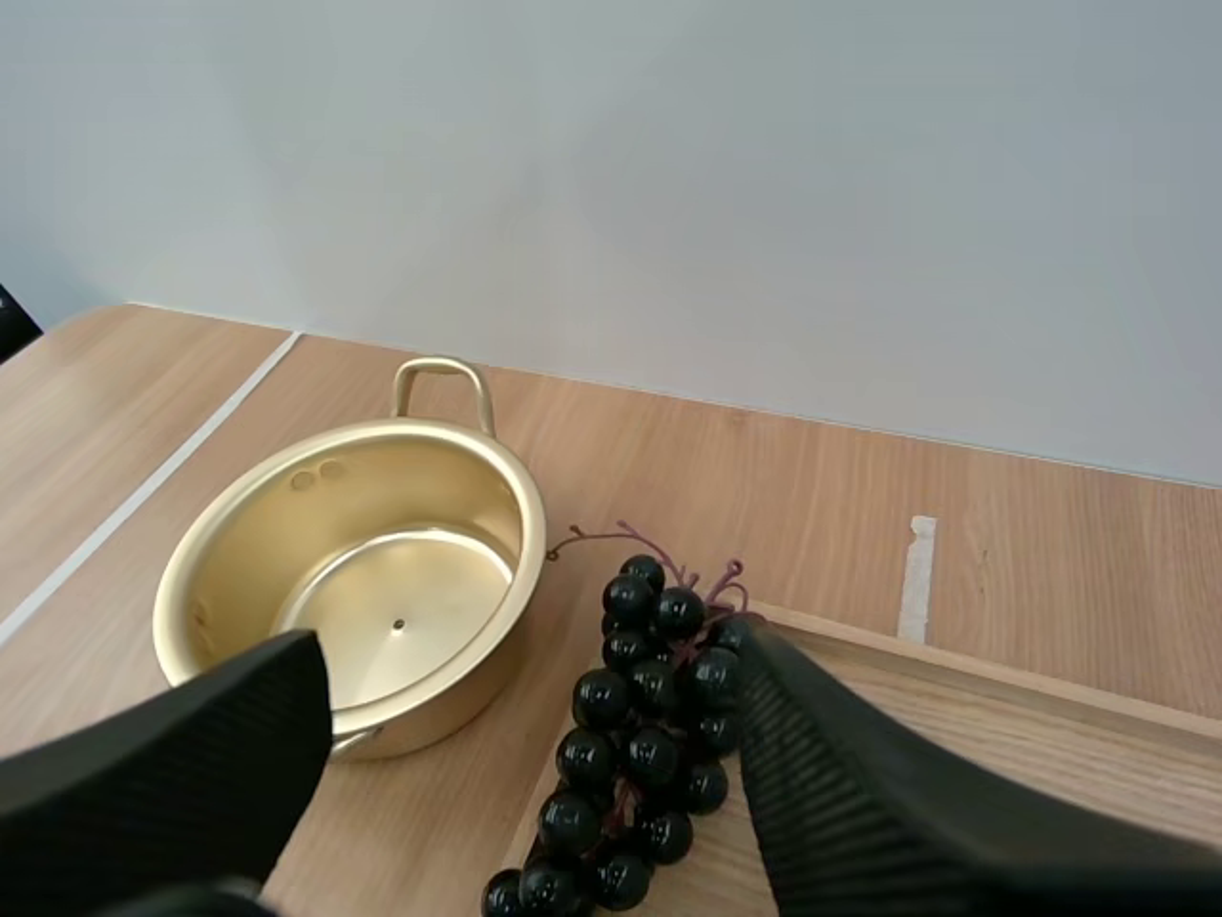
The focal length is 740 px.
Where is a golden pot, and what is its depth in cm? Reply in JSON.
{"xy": [388, 535], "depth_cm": 39.5}
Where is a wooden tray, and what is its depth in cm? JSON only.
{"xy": [1138, 763], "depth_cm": 28.3}
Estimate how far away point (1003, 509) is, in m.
0.382
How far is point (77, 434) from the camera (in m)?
0.494
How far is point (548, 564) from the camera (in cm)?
38.5
